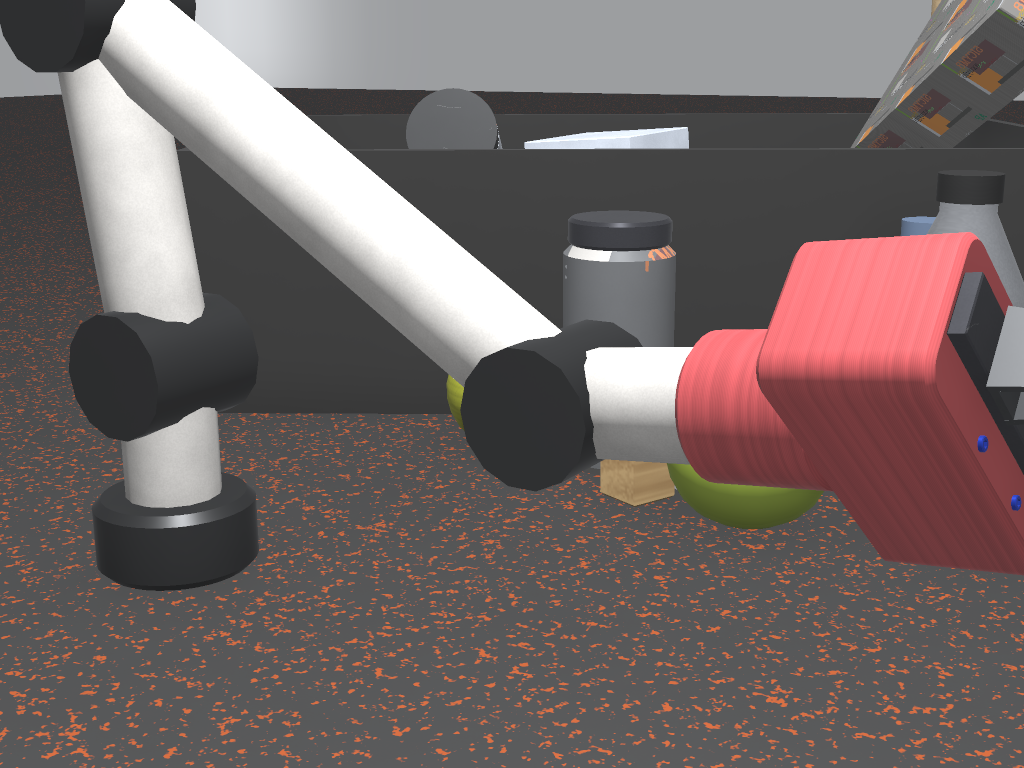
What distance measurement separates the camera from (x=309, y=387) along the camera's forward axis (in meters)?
0.872

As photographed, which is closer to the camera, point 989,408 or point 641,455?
point 989,408

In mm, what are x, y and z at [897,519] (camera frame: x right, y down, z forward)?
(128, 45, 443)

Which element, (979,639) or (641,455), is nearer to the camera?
(641,455)

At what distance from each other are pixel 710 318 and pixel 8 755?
52.2cm

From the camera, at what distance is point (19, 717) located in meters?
0.485

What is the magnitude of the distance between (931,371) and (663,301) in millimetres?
358

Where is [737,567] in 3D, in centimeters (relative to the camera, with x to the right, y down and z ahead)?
(10.4, 8.5, 61.9)

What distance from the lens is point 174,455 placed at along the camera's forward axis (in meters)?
0.594

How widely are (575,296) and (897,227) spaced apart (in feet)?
0.776

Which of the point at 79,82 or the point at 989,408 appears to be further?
the point at 79,82

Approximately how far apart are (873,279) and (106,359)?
33.5 centimetres

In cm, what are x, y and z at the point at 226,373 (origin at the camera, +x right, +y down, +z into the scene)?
(-12.8, -0.5, 59.8)

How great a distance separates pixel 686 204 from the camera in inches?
32.86

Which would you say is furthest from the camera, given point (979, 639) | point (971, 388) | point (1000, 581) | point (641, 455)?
point (1000, 581)

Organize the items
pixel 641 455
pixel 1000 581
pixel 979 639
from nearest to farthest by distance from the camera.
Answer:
pixel 641 455 < pixel 979 639 < pixel 1000 581

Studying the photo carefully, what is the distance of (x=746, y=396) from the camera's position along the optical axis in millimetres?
448

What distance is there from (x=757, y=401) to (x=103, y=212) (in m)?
0.297

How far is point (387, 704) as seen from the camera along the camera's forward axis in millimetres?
493

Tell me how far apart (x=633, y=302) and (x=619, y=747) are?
0.306 m

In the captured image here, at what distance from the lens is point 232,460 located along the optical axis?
0.780 metres

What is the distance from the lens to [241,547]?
1.996 feet

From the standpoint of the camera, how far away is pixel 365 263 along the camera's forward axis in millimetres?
530
